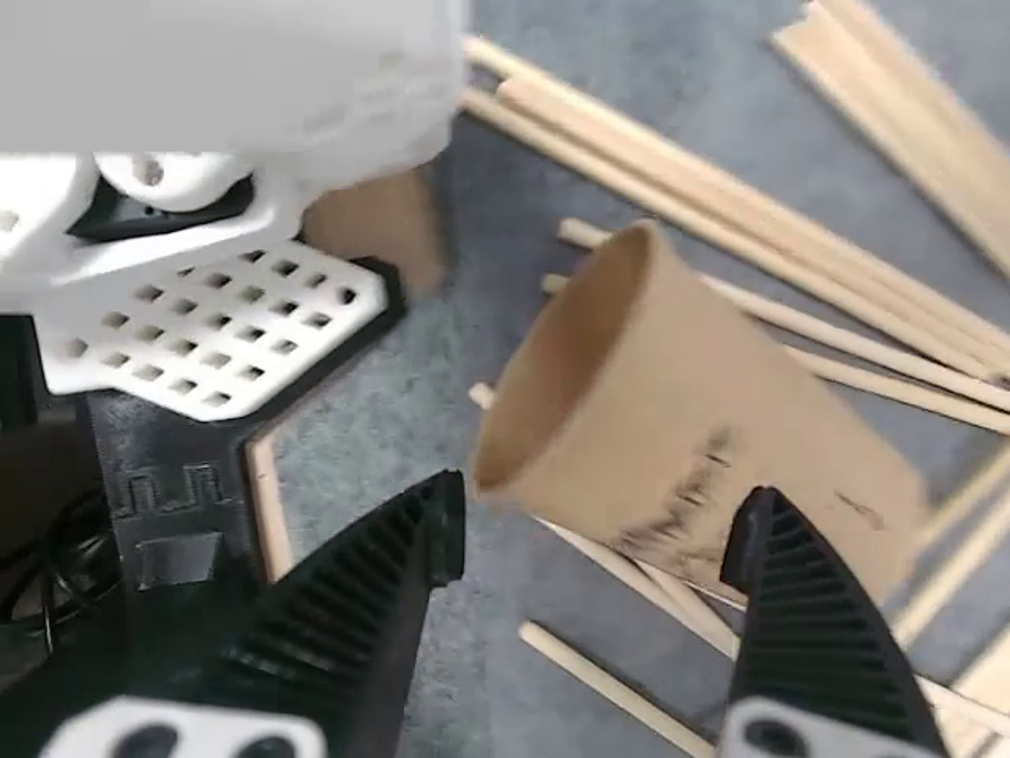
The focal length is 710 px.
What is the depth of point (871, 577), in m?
0.16
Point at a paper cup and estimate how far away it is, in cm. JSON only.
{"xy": [695, 428], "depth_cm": 14.0}
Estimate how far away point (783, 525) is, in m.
0.11
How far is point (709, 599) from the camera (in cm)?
20.9
